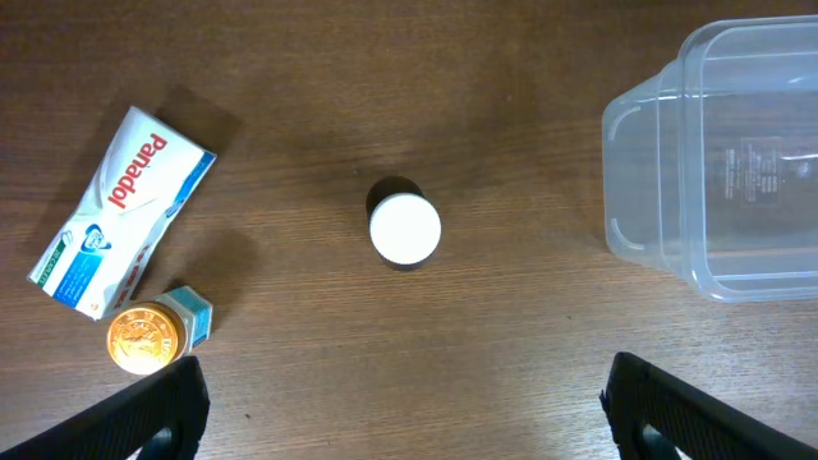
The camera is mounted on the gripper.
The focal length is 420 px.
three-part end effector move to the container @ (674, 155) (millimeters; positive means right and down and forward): 131, -16, 130
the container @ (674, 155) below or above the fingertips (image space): above
